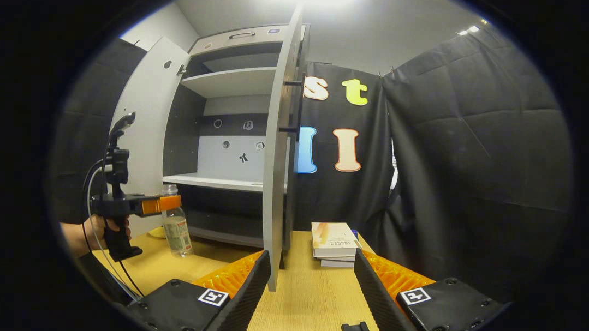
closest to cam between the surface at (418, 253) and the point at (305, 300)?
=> the point at (305, 300)
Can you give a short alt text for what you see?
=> A wrist camera view of a wooden tabletop with an open grey and white cabinet, in front of black curtains decorated with colourful letters.
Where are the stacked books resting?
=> On the wooden tabletop
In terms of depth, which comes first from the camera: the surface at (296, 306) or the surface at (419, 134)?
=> the surface at (296, 306)
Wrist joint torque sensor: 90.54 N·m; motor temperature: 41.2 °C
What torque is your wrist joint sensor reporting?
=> My wrist joint torque sensor is reporting 90.54 N·m.
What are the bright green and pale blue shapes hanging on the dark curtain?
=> They are cut-out letters.
